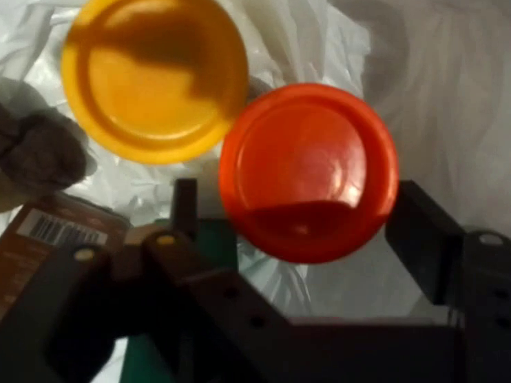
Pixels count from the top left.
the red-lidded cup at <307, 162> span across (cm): 5.1
